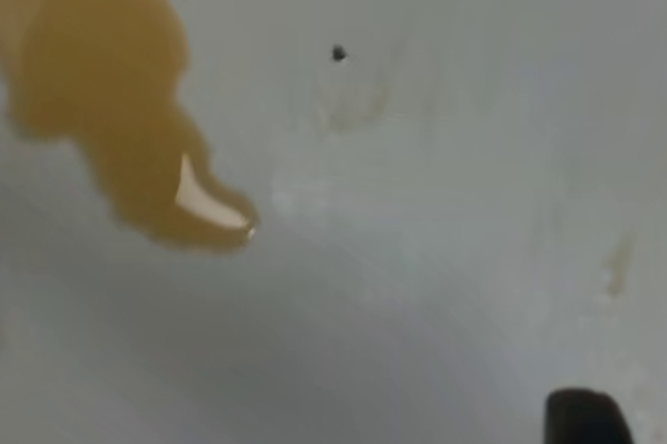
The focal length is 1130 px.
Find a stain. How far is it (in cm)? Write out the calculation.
Position in the image: (83, 37)
Endpoints: (19, 131), (186, 64)
Size in the image = √((186 − 19)² + (131 − 64)²) = 180 px
Actual size ≈ 4.8 cm
Distance from the camera = focal length × actual size / size in the image = 1130 × 4.8 / 180 = 30.1 cm
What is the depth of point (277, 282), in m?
0.304
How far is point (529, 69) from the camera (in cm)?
32.1
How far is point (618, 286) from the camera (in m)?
0.318
